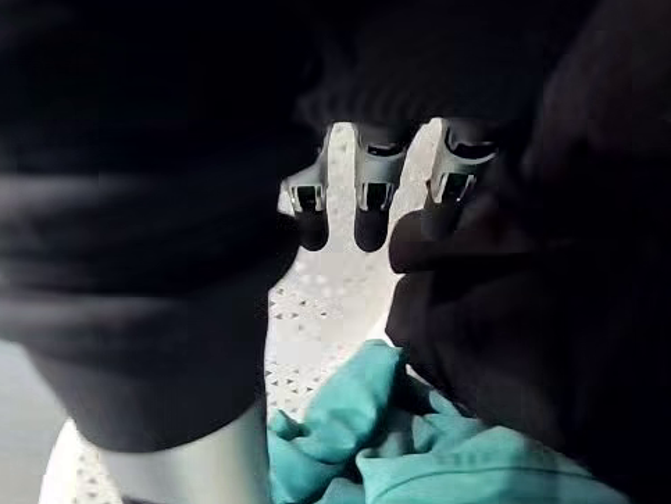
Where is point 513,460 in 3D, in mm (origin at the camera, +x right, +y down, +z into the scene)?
(63, 73, 139)

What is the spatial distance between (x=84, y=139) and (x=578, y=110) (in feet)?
0.493

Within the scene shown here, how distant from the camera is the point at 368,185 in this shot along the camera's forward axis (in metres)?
0.153

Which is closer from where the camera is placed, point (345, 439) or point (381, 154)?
point (381, 154)

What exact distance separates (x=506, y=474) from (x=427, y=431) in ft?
0.155

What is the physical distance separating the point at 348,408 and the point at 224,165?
16.9cm

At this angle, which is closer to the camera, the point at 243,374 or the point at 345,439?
the point at 243,374

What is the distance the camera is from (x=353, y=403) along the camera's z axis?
0.644ft

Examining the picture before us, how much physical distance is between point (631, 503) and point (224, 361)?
14.3cm

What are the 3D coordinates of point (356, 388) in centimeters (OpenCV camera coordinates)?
(1.0, 6.7, 19.9)

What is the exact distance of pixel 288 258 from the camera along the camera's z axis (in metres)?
0.067

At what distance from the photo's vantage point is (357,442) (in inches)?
7.42

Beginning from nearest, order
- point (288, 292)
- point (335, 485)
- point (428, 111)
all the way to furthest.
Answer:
point (428, 111) → point (335, 485) → point (288, 292)

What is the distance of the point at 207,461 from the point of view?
6.4 cm

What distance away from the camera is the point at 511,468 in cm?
13.7

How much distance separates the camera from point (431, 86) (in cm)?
6.7

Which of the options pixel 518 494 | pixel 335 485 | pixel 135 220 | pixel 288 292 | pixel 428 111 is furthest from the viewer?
pixel 288 292

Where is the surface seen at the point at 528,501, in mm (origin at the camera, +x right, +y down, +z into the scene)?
(64, 83, 129)

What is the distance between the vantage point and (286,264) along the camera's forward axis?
67 mm

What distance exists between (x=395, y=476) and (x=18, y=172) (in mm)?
151

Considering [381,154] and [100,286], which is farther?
[381,154]

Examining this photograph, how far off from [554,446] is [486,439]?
0.024 metres

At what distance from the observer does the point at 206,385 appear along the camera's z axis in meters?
0.061
